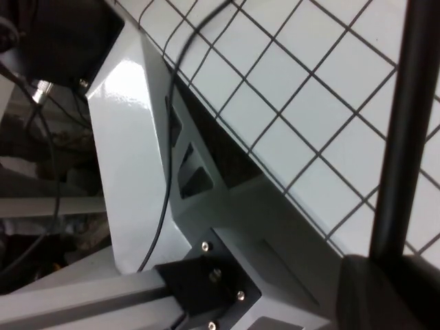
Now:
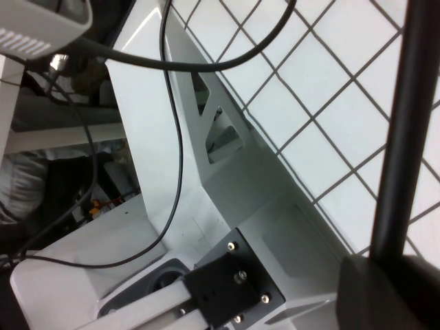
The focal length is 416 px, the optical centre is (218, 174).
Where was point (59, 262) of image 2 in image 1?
hidden
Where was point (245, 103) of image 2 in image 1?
[218, 111]
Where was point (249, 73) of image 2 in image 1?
[221, 85]
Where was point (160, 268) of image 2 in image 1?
hidden
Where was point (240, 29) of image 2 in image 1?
[213, 49]
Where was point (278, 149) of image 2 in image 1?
[249, 148]
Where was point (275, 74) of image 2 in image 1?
[244, 81]
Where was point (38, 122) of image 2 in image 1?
[2, 191]
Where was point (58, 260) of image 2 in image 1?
hidden
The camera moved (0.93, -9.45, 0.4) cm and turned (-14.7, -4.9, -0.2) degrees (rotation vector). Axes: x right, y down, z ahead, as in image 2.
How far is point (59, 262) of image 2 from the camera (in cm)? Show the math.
Match in image 1: hidden, so can't triangulate
Depth ≈ 56.7 cm
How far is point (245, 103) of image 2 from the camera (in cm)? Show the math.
Match in image 1: (218, 111)
Lens distortion: small
Corrected for the turn = (218, 111) rotated by (14.7, 4.9, 0.2) degrees = (256, -6)
Shift in y = -6 − 103 = -109 px
Pixels from centre = -6 − 174 = -180 px
Depth = (focal length × move down − pixels from centre × move ahead) ÷ shift = (416 × (-9.45) − (-180) × 0.4) ÷ (-109) = (-3931.2 − (-72)) ÷ (-109) = -3859.2 ÷ (-109) = 35.4 cm
